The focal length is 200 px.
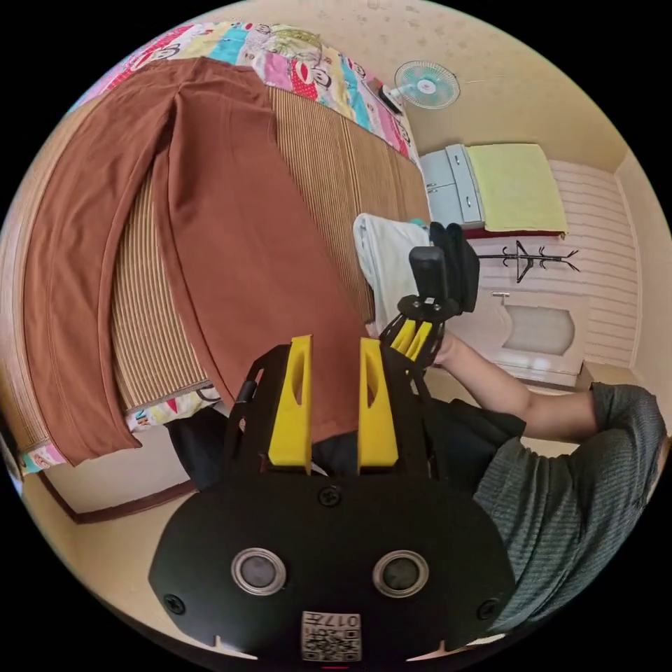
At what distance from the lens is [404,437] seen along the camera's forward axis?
69 mm

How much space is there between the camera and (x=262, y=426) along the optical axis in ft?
0.234

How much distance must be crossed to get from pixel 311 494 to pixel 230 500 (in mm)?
24

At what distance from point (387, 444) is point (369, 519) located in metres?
0.030

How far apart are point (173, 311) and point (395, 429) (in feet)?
1.100

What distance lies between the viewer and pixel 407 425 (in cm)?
7.3

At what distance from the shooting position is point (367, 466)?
6.1cm

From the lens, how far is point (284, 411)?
0.078 m

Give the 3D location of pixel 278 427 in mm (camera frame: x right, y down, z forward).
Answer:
(-24, 33, 72)

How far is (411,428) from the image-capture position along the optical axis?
0.072 meters

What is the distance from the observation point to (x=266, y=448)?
64 millimetres

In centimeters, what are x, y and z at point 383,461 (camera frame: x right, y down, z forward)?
(1.6, 4.1, 6.2)

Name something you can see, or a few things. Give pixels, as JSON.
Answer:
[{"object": "woven mat", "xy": [329, 161]}, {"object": "cabinet", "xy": [455, 185]}, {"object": "patchwork sheet", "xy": [308, 56]}, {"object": "brown long pants", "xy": [231, 245]}, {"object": "folded white cloth", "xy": [381, 252]}]

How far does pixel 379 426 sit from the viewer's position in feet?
0.241
